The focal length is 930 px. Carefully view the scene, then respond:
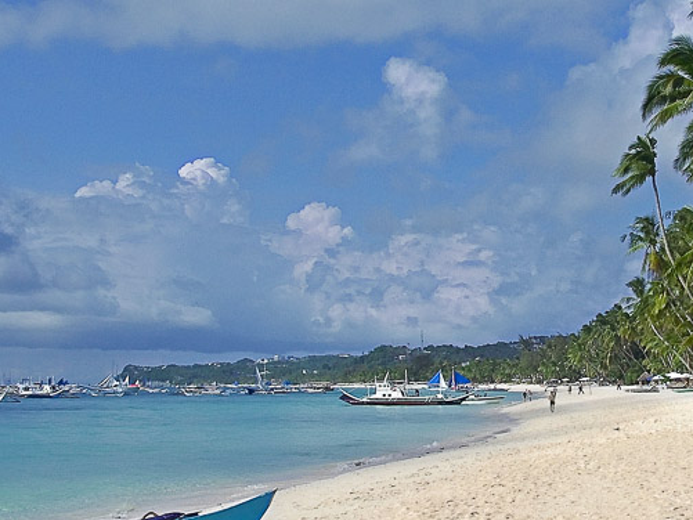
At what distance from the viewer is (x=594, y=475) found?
1253cm

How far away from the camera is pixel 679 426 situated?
762 inches

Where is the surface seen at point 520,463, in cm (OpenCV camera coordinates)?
(312, 361, 1646)

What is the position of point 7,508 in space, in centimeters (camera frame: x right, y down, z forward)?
(-598, 448, 1897)

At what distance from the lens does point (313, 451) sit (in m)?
31.2

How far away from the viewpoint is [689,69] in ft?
105

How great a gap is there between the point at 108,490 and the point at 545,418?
25.4 meters

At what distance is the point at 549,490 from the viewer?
11.7m

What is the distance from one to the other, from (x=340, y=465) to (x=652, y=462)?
1306 centimetres

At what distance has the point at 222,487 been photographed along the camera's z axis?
20.5 m

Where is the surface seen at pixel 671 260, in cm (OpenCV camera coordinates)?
(1679, 12, 4602)

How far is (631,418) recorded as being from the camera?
27.6 metres

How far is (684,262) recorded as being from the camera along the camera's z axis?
46521 mm

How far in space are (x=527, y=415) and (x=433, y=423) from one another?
5370mm

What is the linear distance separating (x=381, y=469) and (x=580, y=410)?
27260 millimetres

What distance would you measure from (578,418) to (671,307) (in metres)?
20.0

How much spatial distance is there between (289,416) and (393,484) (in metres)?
48.5

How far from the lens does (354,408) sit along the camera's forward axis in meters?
77.0
